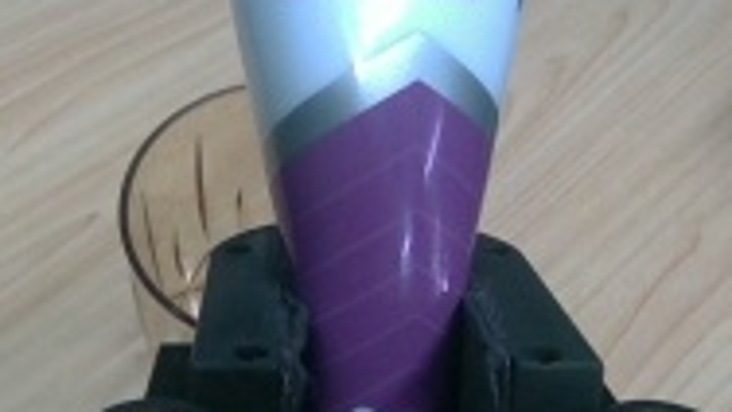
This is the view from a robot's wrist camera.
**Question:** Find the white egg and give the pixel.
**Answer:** Not found.

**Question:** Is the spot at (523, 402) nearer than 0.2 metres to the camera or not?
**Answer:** Yep.

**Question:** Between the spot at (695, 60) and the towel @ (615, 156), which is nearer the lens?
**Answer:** No towel visible.

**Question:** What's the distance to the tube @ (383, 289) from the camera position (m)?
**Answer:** 0.085

